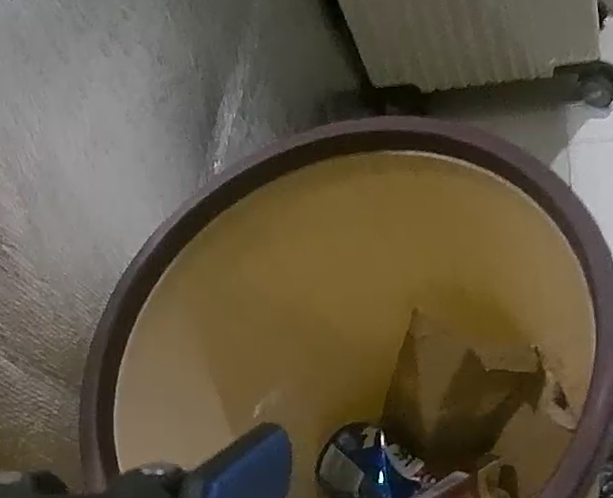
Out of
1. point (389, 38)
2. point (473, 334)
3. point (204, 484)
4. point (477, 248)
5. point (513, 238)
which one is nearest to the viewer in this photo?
point (204, 484)

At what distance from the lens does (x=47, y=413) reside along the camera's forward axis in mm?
387

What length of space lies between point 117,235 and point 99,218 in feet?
0.067

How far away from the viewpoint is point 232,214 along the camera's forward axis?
1.239ft

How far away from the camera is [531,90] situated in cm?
100.8

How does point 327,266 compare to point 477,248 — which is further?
point 327,266

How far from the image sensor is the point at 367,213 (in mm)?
385

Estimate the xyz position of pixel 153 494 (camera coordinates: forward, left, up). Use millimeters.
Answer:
(90, 22, -32)

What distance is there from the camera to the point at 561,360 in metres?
0.347

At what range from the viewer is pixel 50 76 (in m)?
0.417

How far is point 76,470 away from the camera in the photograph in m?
0.400

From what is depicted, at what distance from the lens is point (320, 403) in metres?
0.470

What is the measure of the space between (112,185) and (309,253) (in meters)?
0.157

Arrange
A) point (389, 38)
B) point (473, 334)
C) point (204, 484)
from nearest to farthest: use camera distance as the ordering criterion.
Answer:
1. point (204, 484)
2. point (473, 334)
3. point (389, 38)

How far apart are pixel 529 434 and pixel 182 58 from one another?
395 mm

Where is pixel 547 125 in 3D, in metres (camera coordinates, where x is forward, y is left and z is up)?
(0.961, -0.341, 0.181)

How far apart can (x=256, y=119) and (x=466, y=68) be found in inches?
16.11

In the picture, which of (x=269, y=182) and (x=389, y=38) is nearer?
(x=269, y=182)

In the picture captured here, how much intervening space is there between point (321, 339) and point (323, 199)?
0.349 feet

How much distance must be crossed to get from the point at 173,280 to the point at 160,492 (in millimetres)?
286

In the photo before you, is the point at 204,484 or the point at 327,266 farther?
the point at 327,266

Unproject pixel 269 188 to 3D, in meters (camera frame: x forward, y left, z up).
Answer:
(0.375, 0.020, 0.032)

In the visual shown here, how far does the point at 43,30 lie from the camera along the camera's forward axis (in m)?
0.410
